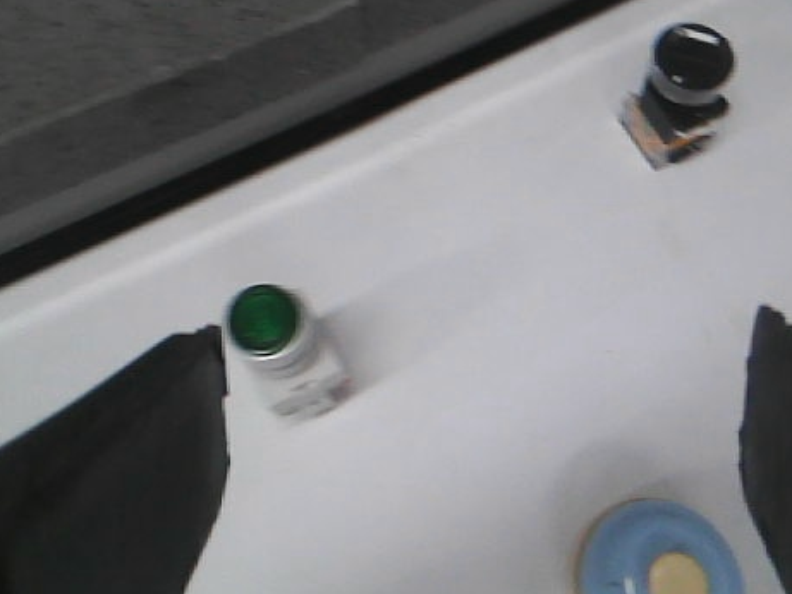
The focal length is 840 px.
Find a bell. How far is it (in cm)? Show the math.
Location: (662, 577)
Edges: (578, 568), (737, 568)
Size in pixels = 737 - 578 = 159 px
True size ≈ 5.5 cm
Depth = focal length × true size / size in pixels = 840 × 5.5 / 159 = 29.1 cm
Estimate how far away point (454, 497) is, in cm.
32.6
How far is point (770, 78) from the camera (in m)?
0.429
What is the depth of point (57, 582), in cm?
6.9
